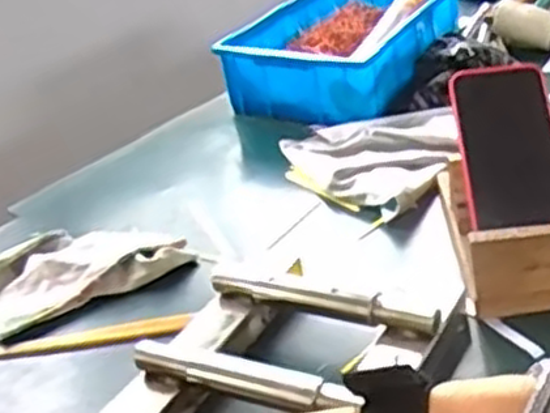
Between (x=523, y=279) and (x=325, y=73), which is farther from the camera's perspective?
(x=325, y=73)

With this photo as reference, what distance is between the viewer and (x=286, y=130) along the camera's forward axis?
973 millimetres

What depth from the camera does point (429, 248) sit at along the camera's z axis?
75.7cm

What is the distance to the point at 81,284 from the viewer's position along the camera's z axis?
745 mm

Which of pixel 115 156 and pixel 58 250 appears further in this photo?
pixel 115 156

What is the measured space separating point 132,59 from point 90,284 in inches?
23.15

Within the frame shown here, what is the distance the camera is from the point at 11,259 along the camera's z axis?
78.0cm

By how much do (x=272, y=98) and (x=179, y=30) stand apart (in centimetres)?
87.9

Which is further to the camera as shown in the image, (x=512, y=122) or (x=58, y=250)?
(x=58, y=250)

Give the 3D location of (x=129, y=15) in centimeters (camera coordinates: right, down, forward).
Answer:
(-27.1, -36.1, 167.7)

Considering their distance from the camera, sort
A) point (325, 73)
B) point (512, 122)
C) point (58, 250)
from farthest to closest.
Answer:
point (325, 73)
point (58, 250)
point (512, 122)

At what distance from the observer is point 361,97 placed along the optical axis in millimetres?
925

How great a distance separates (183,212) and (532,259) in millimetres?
357

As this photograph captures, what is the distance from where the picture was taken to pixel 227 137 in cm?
99.2

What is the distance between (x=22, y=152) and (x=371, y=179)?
625 mm

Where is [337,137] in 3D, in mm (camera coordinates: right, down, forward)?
(65, -71, 909)

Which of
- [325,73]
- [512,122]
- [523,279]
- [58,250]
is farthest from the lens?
[325,73]

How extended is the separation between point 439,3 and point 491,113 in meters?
0.378

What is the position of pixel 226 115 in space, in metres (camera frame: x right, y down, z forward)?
(-0.055, -0.106, 1.030)

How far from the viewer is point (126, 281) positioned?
745 millimetres

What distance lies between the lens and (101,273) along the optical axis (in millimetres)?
747

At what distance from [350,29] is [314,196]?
12.50 inches

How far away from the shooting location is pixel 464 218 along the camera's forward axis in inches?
27.60
